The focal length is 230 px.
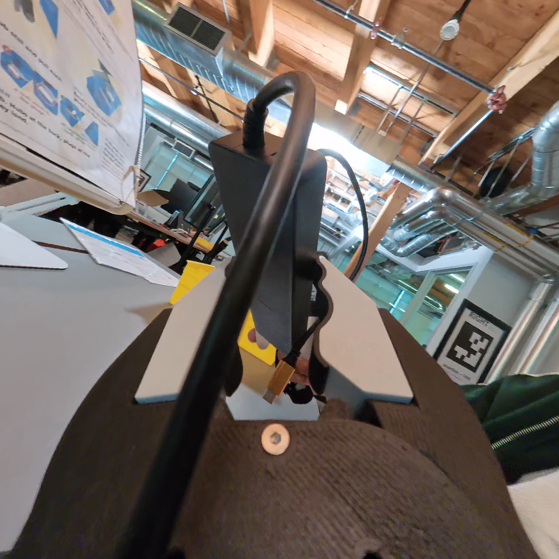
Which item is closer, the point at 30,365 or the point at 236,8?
the point at 30,365

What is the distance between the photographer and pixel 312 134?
9.194 feet

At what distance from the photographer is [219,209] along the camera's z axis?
1544 mm

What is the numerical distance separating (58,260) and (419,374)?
0.53 m

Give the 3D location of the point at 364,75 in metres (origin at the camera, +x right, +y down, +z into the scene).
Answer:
(0.970, -2.343, 2.690)

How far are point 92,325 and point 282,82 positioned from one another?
33.6 cm

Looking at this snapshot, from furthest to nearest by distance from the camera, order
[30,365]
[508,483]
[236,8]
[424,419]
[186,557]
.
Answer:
[236,8], [508,483], [30,365], [424,419], [186,557]

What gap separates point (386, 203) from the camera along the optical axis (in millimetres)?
3159

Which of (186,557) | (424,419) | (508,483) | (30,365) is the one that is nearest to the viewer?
(186,557)

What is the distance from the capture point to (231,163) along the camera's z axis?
0.311ft

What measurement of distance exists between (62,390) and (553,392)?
0.53m

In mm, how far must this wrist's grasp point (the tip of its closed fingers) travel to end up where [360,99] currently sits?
3881

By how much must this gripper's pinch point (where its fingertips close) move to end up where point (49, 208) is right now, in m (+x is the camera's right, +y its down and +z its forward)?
(-0.355, -0.095, 0.209)

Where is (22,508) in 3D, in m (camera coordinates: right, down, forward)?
(-0.130, 0.116, 0.119)

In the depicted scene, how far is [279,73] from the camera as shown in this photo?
3227mm

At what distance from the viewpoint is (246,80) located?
2657mm

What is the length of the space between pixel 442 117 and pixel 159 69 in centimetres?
463.1

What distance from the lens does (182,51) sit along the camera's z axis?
8.916ft

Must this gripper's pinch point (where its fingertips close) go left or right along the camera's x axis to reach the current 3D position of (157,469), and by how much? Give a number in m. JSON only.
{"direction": "left", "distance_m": 0.024}

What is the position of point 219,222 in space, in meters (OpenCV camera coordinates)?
(-0.439, -0.417, 1.719)

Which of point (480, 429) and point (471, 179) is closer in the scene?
point (480, 429)

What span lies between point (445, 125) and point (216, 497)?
3812mm

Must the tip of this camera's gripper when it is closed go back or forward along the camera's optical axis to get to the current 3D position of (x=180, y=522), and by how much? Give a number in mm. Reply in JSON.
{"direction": "back", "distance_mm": 113}

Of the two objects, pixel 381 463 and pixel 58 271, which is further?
pixel 58 271

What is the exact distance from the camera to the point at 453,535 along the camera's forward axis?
1.52 inches

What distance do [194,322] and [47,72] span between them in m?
0.38

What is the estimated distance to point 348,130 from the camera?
2.61 metres
